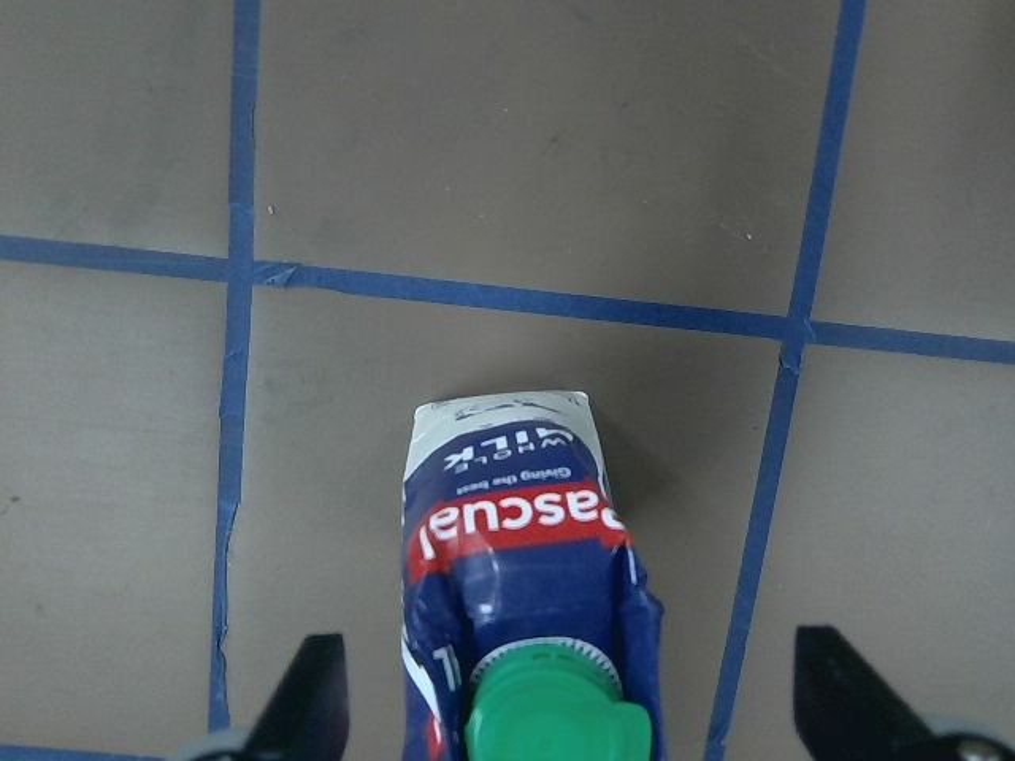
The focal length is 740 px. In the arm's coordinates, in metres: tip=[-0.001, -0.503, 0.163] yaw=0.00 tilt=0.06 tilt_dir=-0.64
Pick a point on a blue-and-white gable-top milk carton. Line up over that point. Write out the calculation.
Blue-and-white gable-top milk carton: at (517, 531)
Spot straight below the gripper: (565, 647)
Offset right in the picture ~ -0.010 m
Offset up in the picture ~ 0.027 m
Picture right, in the arm's axes = (cos(yaw), sin(yaw)) = (cos(0.00), sin(0.00)) = (1.000, 0.000)
Picture up, in the arm's axes = (-sin(yaw), cos(yaw)) = (0.000, 1.000)
Move = offset right * picture right + offset up * picture up = -0.010 * (1.000, 0.000) + 0.027 * (0.000, 1.000) = (-0.010, 0.027) m
Target = tip + move = (-0.001, -0.503) + (-0.010, 0.027) = (-0.011, -0.476) m
Length of the move = sqrt((-0.010)**2 + 0.027**2) = 0.029 m
Lined up to begin with (within 0.02 m)? 0.029 >= 0.02, so no
